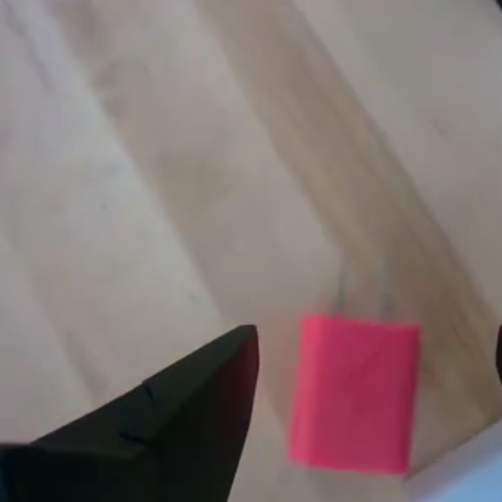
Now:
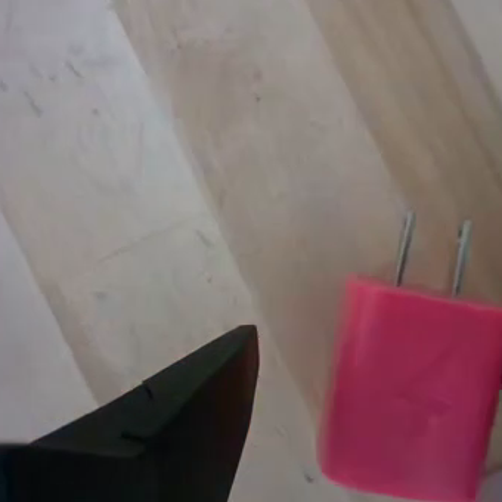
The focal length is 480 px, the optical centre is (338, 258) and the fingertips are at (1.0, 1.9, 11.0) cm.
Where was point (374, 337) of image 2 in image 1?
[322, 356]
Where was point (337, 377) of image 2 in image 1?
[299, 388]
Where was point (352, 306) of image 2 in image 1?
[304, 335]
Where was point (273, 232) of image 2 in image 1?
[245, 288]
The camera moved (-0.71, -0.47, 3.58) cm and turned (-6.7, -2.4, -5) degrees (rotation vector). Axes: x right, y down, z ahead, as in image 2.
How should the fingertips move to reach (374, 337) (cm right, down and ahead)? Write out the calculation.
Match in image 1: (322, 356)
Lens distortion: small
Without the rotation = (322, 356) rotated by (6.7, 2.4, 5) degrees = (336, 298)
Parallax in y = 298 - 337 = -39 px
Pixels from centre = 298 - 258 = 40 px
Depth = (focal length * move down - pixels from centre * move ahead) / parallax = (480 * (-0.47) - 40 * 3.58) / (-39) = (-225.6 - 143.2) / (-39) = -368.8 / (-39) = 9.5 cm
Right of the camera = (x - centre x) * depth / focal length = (374 - 338) * 9.5 / 480 = 0.7 cm
Down from the camera = (y - centre y) * depth / focal length = (337 - 258) * 9.5 / 480 = 1.6 cm
From the fingertips = (right, down, depth) - fingertips = (0.7, 1.6, 9.5) - (1.0, 1.9, 11.0) = (-0.3, -0.3, -1.5) cm
Between the fingers? yes
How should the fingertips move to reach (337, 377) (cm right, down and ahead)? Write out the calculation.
Match in image 1: (299, 388)
Lens distortion: small
Without the rotation = (299, 388) rotated by (6.7, 2.4, 5) degrees = (311, 326)
Parallax in y = 326 - 377 = -51 px
Pixels from centre = 326 - 258 = 68 px
Depth = (focal length * move down - pixels from centre * move ahead) / parallax = (480 * (-0.47) - 68 * 3.58) / (-51) = (-225.6 - 243.44) / (-51) = -469.04 / (-51) = 9.2 cm
Right of the camera = (x - centre x) * depth / focal length = (337 - 338) * 9.2 / 480 = 0.0 cm
Down from the camera = (y - centre y) * depth / focal length = (377 - 258) * 9.2 / 480 = 2.3 cm
From the fingertips = (right, down, depth) - fingertips = (0.0, 2.3, 9.2) - (1.0, 1.9, 11.0) = (-1.0, 0.4, -1.8) cm
Between the fingers? yes
